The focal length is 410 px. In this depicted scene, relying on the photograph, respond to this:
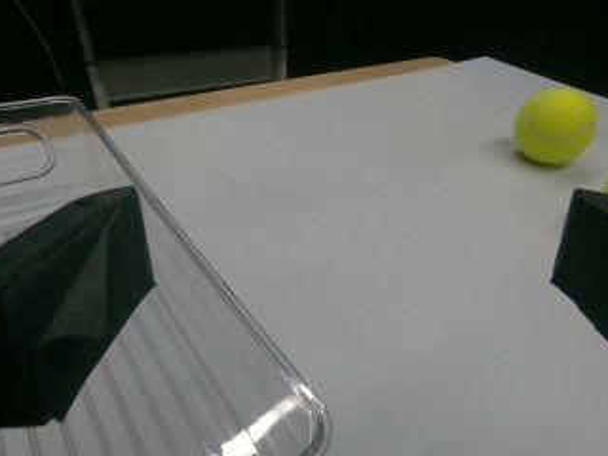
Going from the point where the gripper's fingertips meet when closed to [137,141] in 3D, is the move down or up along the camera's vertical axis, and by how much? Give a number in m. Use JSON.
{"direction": "up", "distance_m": 0.072}

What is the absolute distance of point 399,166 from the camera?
35.4cm

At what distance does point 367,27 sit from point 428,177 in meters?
1.297

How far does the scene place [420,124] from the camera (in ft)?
1.404

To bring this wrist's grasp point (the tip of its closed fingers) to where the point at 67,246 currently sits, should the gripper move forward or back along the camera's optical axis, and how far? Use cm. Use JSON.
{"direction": "back", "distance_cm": 4.3}

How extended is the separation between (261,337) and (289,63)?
178.2 centimetres

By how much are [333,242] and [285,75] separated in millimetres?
1633

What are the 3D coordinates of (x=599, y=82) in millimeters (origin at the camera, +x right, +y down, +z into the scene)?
(548, -270, 721)

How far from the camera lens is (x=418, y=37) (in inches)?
47.59

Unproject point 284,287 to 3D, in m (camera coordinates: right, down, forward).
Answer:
(-0.011, 0.034, 0.235)

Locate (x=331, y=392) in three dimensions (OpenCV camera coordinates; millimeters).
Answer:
(13, 74, 184)

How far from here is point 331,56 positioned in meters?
1.678

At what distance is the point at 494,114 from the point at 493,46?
0.611 meters

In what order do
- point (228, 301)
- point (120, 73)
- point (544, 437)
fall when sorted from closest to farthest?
point (228, 301), point (544, 437), point (120, 73)

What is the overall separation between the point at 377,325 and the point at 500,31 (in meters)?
0.956

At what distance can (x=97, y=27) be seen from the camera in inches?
54.22

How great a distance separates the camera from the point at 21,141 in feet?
1.013

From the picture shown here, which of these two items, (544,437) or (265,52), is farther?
(265,52)

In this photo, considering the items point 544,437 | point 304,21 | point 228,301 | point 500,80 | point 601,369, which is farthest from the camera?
point 304,21

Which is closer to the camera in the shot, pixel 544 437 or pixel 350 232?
pixel 544 437

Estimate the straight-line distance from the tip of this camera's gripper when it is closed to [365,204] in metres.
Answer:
0.202

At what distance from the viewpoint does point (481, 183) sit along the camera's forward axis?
0.337 meters

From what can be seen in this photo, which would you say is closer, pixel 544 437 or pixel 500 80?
pixel 544 437

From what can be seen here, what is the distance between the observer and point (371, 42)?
1451 mm

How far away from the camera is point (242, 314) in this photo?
12.7cm

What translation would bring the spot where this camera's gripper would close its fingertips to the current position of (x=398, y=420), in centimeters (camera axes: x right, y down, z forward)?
(2.8, 8.7, 6.6)

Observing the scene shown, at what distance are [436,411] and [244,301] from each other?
11.1 centimetres
